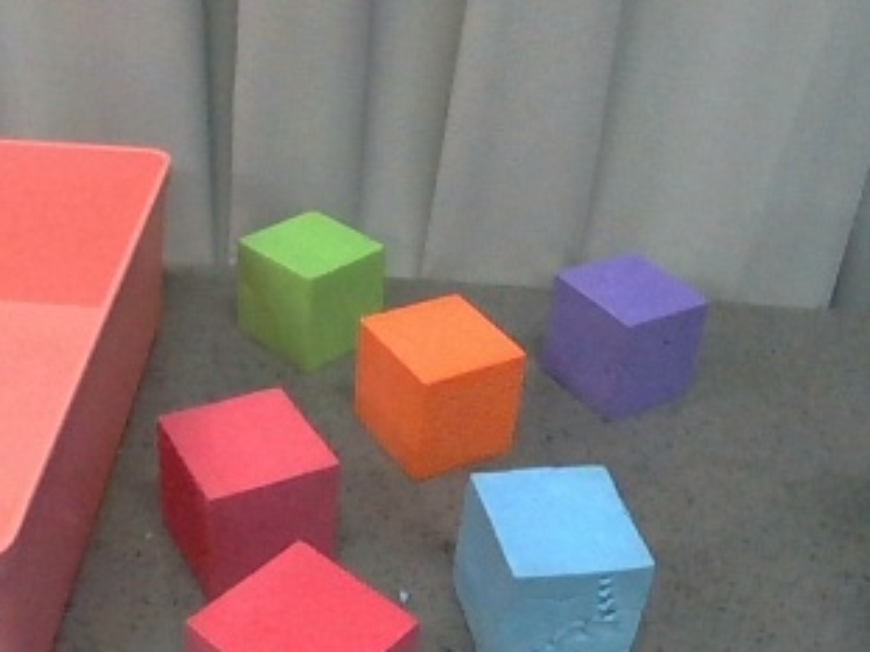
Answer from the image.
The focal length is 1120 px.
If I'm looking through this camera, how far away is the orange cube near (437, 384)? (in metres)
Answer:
roughly 0.523 m
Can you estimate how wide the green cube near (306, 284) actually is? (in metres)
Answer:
roughly 0.082 m
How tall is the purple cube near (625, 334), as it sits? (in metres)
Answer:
roughly 0.061 m
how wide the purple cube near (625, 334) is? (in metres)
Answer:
roughly 0.083 m
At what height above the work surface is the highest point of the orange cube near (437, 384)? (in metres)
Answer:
roughly 0.061 m
